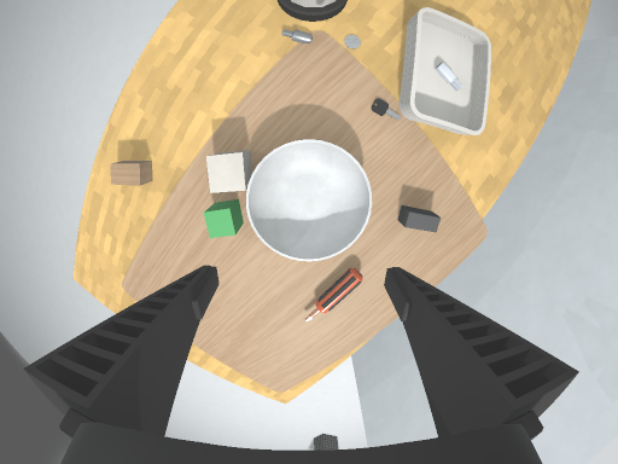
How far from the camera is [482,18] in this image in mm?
215

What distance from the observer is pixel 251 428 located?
5.426ft

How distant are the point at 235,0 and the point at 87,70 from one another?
115.5 centimetres

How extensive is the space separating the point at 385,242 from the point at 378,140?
138 mm

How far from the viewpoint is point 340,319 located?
39.2 cm

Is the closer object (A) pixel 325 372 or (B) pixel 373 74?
(B) pixel 373 74

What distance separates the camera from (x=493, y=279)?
0.512 m

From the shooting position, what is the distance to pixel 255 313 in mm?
385

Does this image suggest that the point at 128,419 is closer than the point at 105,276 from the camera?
Yes

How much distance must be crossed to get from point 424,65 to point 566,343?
53.3 centimetres

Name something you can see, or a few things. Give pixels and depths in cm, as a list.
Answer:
- plug (298,36): 23.0 cm
- bowl (308,199): 31.4 cm
- screwdriver (337,291): 34.3 cm
- cube (229,170): 26.1 cm
- coin (351,41): 24.3 cm
- block (223,219): 28.1 cm

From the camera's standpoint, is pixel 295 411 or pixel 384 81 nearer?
pixel 384 81

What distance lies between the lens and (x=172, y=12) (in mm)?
215

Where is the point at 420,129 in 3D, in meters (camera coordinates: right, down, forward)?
(0.143, -0.131, 0.285)

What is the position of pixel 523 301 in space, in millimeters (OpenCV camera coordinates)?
(473, 153, 402)

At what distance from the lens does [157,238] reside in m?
0.334

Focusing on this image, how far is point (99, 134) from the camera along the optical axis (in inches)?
31.97

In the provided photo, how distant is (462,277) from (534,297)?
0.238 m
